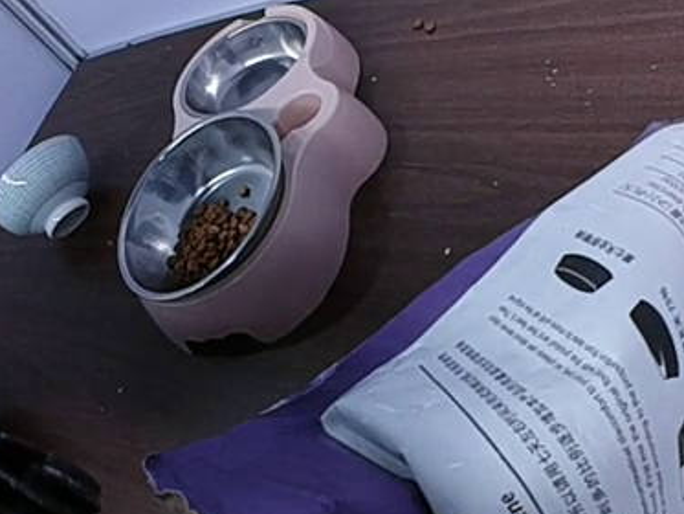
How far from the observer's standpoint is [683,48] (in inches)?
14.22

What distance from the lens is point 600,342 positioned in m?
0.130

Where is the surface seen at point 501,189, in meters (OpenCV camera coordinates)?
(0.097, -0.041, 0.371)

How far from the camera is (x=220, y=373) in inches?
15.49

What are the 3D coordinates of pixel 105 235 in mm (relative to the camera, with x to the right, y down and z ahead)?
(-213, -20, 533)

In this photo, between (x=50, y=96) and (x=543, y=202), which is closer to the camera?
(x=543, y=202)

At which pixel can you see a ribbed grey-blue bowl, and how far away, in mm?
(41, 188), 500 mm

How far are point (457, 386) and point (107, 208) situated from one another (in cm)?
49.8

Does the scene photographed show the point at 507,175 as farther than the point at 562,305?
Yes

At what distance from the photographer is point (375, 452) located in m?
0.116

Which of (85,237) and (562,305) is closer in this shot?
(562,305)

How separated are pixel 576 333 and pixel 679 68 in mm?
313

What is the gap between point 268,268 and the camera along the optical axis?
1.193 feet

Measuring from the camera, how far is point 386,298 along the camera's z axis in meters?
0.368

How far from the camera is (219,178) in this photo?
17.47 inches

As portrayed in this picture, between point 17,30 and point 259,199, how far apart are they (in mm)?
586

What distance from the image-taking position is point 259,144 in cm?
41.0

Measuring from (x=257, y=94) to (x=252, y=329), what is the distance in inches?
8.98
